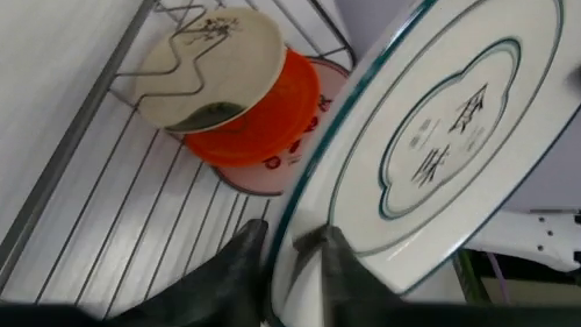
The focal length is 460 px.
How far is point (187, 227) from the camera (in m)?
0.490
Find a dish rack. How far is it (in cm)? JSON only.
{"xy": [123, 212], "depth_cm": 43.2}
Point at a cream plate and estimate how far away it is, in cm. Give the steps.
Location: (232, 45)
Edge pixels: (141, 111), (279, 32)
Apparent size = √((279 - 141)² + (111 - 32)²) = 159 px
Physical size ≈ 15.1 cm
Distance from the camera = focal length × physical size / apparent size = 460 × 15.1 / 159 = 43.7 cm
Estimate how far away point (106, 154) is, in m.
0.421
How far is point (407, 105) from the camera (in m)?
0.148
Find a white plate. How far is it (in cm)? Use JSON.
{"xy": [470, 89], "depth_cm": 16.9}
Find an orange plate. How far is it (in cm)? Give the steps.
Location: (277, 121)
Edge pixels: (210, 163), (317, 73)
Apparent size = √((317 - 210)² + (163 - 73)²) = 140 px
Physical size ≈ 14.0 cm
Distance from the camera = focal length × physical size / apparent size = 460 × 14.0 / 140 = 46.0 cm
